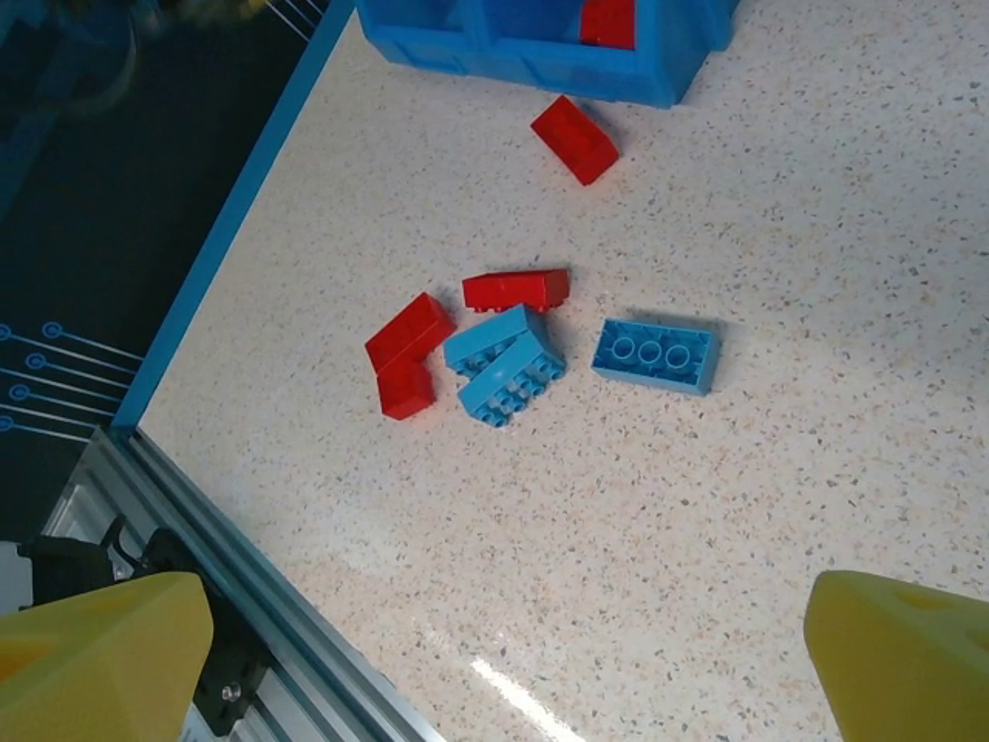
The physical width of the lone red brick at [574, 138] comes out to 33 mm.
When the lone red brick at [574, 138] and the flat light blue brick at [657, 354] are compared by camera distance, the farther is the lone red brick.
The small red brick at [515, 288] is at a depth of 387 mm.
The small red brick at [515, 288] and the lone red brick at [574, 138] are 116 mm apart.
